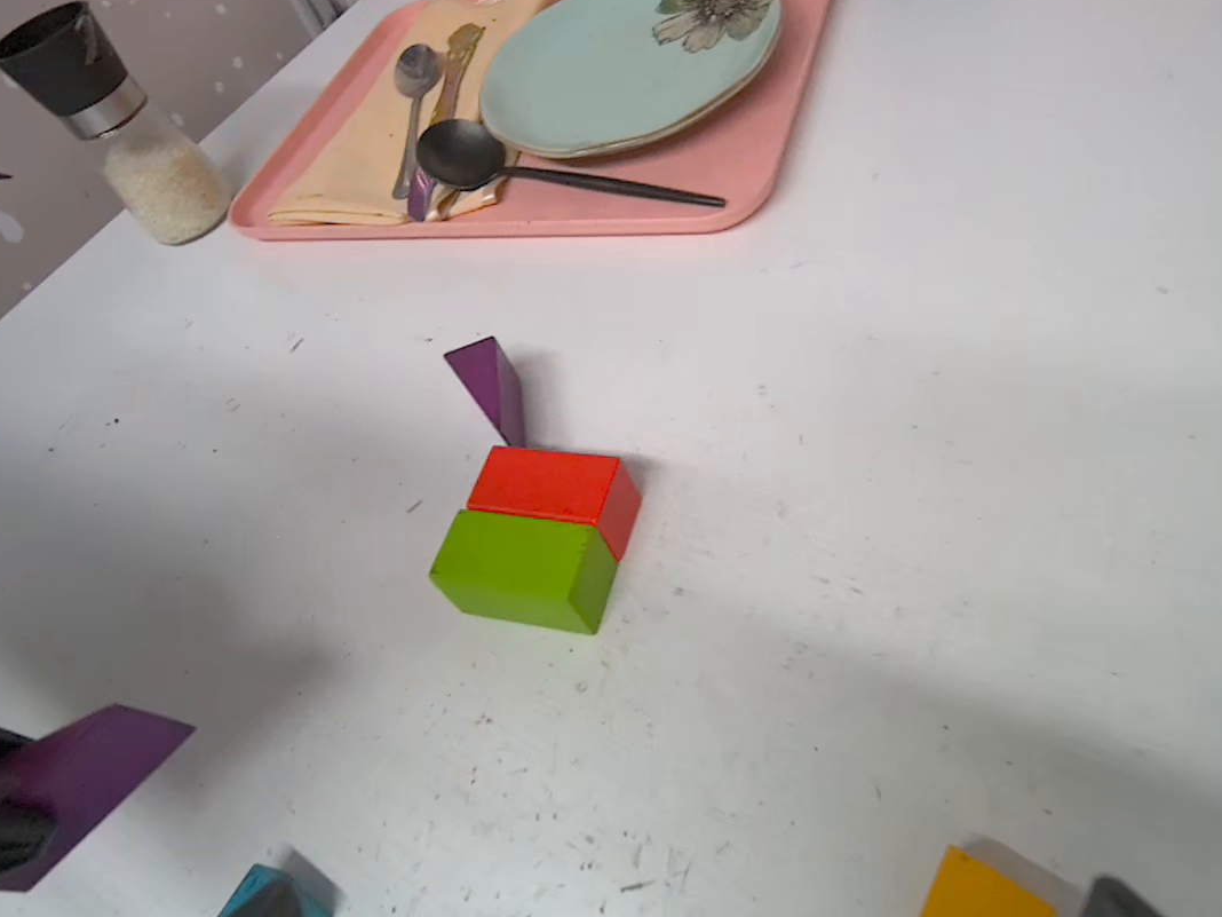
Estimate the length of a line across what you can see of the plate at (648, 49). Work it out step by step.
True span ≈ 19.6 cm
Edges: (483, 120), (780, 1)
Span in the image = √((780 - 483)² + (120 - 1)²) = 320 px
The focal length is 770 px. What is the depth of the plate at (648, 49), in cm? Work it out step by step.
Distance = focal length · true span / span in the image = 770 · 19.6 / 320 = 47.2 cm
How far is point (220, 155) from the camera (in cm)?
60.2
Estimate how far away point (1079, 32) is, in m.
0.423
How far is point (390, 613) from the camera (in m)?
0.322
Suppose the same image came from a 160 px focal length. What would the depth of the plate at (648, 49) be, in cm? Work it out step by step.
Distance = focal length · true span / span in the image = 160 · 19.6 / 320 = 9.8 cm
